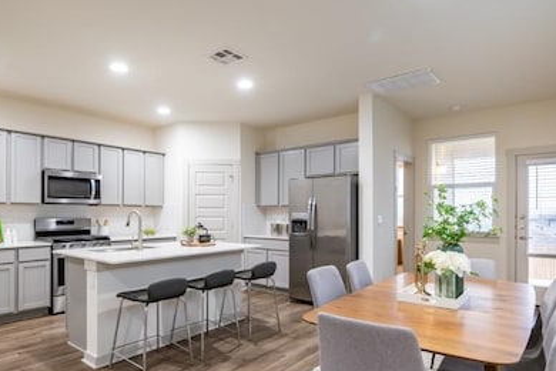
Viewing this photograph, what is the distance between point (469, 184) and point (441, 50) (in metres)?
2.72

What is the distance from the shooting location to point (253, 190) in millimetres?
6436

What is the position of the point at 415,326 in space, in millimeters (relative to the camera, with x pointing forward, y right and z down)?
(1829, 641, 675)

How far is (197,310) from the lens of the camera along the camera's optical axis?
3.78m

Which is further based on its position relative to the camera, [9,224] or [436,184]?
[436,184]

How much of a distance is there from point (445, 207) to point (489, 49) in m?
2.04

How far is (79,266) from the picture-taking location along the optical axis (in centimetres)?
317

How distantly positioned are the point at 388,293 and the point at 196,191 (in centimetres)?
416

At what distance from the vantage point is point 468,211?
96.2 inches

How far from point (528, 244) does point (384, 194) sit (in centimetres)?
202

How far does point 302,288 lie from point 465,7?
3.70 meters

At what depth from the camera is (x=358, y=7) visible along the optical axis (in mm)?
2909

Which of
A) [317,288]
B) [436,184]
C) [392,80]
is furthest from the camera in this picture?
[436,184]

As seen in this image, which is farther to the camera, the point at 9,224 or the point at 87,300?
the point at 9,224

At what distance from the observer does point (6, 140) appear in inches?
173

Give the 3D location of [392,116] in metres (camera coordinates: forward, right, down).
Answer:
(5.48, 1.54, -0.93)

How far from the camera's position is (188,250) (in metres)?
3.55

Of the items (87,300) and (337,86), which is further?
(337,86)

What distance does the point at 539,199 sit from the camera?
5.33 metres

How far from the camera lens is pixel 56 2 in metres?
2.63

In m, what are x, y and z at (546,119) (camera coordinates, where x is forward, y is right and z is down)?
(5.33, 3.42, -0.82)

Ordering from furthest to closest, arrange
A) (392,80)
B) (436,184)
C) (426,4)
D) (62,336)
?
(436,184)
(392,80)
(62,336)
(426,4)

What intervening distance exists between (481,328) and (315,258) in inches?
134
